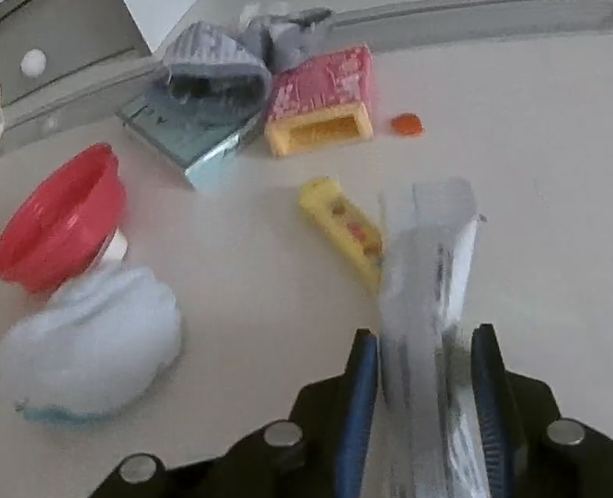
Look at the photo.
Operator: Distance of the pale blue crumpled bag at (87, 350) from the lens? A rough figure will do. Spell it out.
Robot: One hundred forty-one millimetres.
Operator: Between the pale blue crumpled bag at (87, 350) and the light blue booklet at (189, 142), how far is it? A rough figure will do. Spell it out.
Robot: One hundred eight millimetres.
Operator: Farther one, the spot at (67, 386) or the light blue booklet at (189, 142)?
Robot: The light blue booklet at (189, 142).
